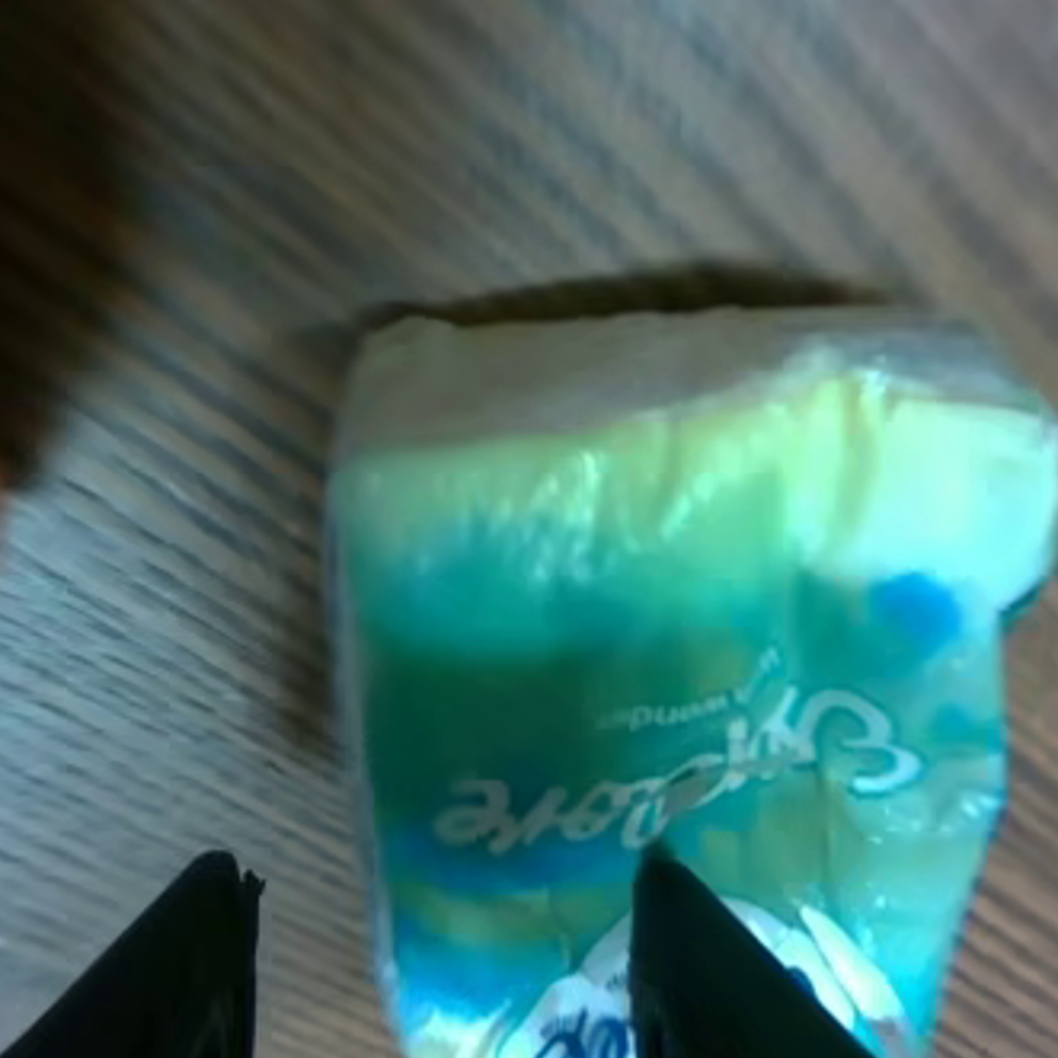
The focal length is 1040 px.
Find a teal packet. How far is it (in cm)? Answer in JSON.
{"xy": [692, 522], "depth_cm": 7.7}
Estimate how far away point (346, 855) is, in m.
0.11
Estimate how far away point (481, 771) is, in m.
0.08
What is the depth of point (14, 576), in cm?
9.5
